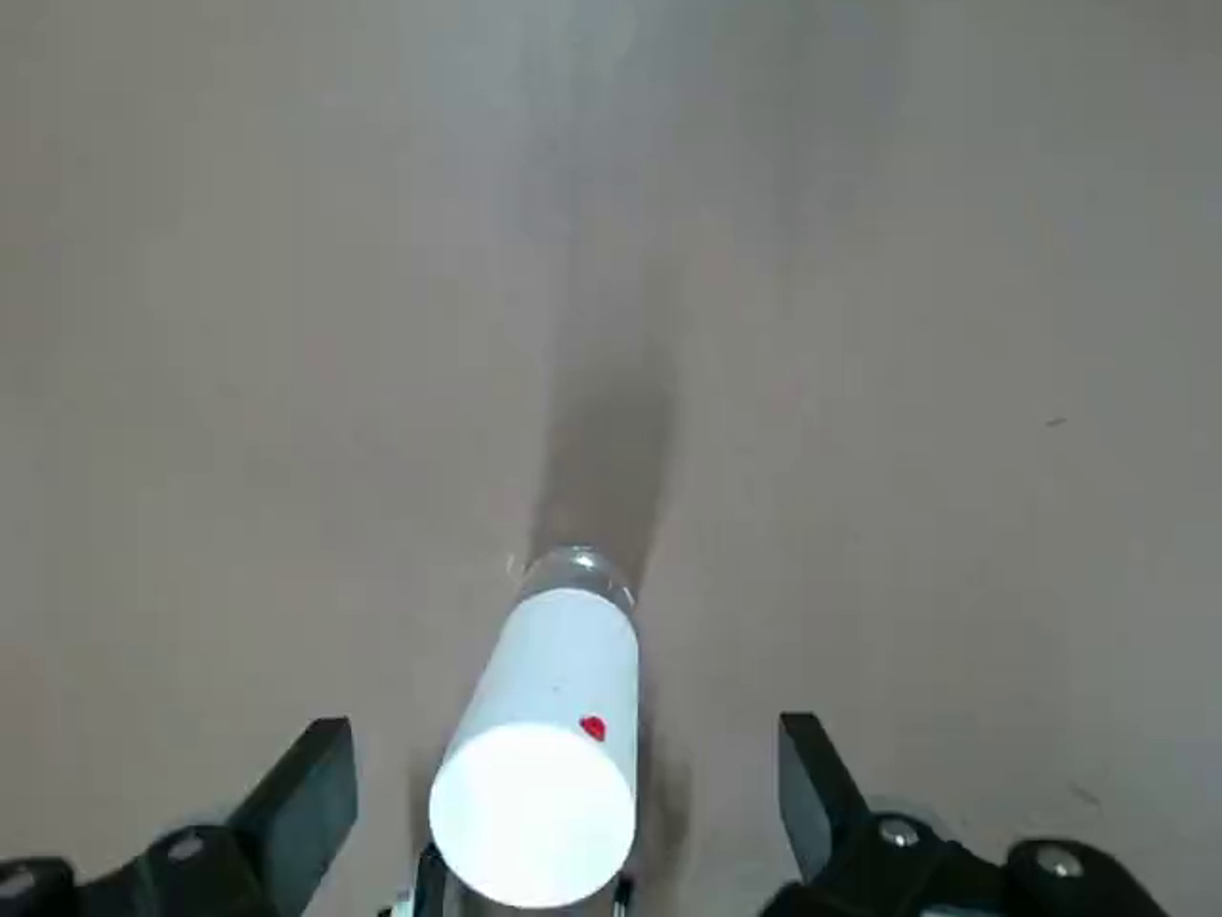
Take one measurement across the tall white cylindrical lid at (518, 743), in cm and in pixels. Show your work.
Real size ≈ 5.4 cm
Edges: (450, 742), (634, 746)
Apparent size = sqrt((634 - 450)^2 + (746 - 742)^2) = 184 px
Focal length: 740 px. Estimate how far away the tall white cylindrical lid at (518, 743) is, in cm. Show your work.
Distance from the camera = focal length * real size / apparent size = 740 * 5.4 / 184 = 21.7 cm
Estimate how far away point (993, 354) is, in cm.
35.8
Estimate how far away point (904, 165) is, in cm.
34.3
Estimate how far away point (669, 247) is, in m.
0.35
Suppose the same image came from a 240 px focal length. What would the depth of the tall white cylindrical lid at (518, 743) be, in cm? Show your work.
Distance from the camera = focal length * real size / apparent size = 240 * 5.4 / 184 = 7.0 cm
